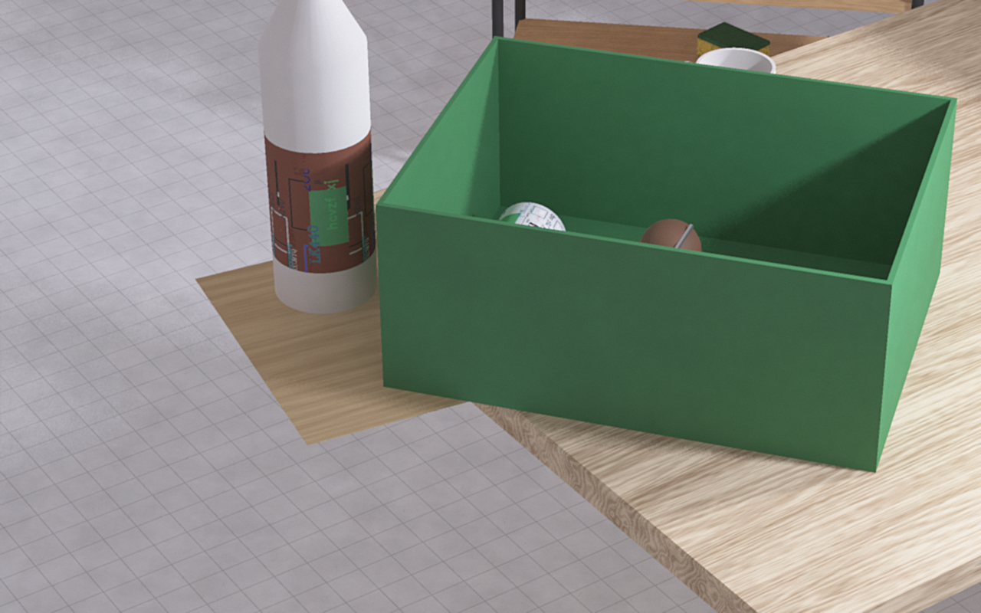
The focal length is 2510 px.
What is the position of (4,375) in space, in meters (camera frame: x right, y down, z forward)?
(-0.607, 0.086, 3.132)

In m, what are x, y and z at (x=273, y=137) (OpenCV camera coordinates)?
(-0.177, -0.137, 2.042)

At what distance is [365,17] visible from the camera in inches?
156.04

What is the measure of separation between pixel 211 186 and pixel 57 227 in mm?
226

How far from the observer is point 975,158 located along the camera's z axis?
232.5cm

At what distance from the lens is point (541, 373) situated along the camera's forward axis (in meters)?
1.967

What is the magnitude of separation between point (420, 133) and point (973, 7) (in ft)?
3.980

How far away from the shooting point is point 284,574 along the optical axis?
2.794 metres

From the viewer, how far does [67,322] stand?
323.1 cm

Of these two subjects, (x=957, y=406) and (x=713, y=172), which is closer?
(x=957, y=406)

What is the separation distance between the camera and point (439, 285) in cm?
195.3

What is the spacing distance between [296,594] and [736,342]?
99.9 centimetres

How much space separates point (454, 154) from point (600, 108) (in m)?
0.152

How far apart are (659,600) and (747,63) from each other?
0.684 metres

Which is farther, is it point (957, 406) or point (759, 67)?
point (759, 67)

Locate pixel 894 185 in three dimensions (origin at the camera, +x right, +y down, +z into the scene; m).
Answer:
(0.341, -0.102, 2.121)

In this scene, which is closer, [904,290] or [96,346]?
[904,290]

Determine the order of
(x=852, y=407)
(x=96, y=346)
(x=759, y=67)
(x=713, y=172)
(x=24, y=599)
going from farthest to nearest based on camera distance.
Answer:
1. (x=96, y=346)
2. (x=24, y=599)
3. (x=759, y=67)
4. (x=713, y=172)
5. (x=852, y=407)

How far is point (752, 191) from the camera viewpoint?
216.7cm

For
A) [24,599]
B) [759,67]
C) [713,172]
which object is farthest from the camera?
[24,599]

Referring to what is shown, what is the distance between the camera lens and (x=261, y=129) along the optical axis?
3.658 m

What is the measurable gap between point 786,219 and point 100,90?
1823 millimetres

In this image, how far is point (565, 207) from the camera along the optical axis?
2235 millimetres
